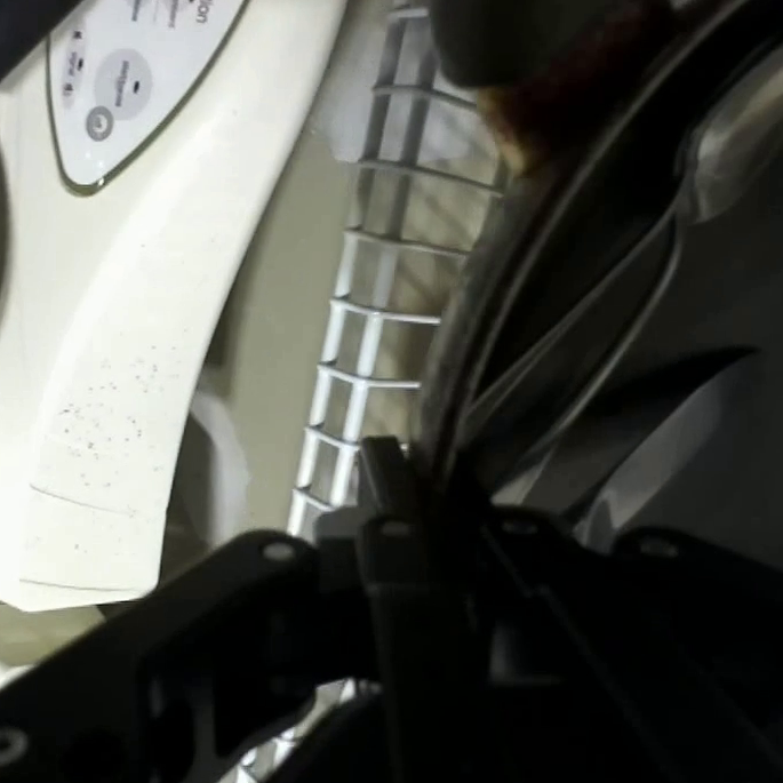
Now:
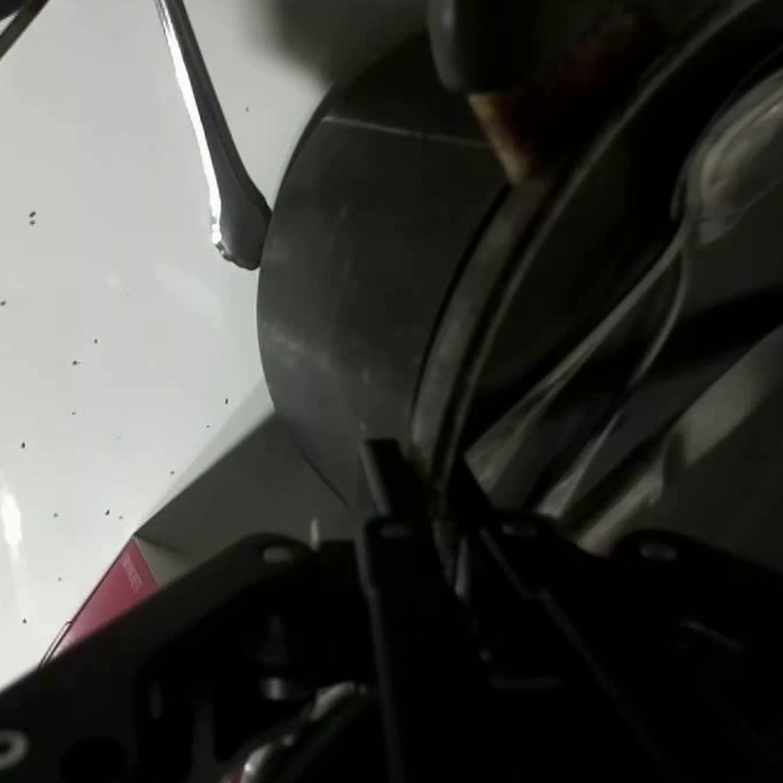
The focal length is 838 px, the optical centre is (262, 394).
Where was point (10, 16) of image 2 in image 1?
out of view
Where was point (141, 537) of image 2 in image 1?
out of view
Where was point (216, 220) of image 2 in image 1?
out of view
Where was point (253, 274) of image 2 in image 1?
out of view
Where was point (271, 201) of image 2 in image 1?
out of view
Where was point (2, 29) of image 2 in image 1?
out of view
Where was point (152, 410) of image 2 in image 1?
out of view
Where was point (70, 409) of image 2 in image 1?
out of view
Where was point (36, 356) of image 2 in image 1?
out of view
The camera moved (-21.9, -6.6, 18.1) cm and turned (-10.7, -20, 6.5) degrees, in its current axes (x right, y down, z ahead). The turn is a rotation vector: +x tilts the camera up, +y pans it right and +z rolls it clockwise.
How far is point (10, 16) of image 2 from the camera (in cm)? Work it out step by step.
In image 1: out of view, so can't triangulate
Depth by eye ≈ 22.4 cm
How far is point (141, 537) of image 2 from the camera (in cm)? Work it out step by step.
In image 1: out of view, so can't triangulate
Depth by eye ≈ 30.3 cm
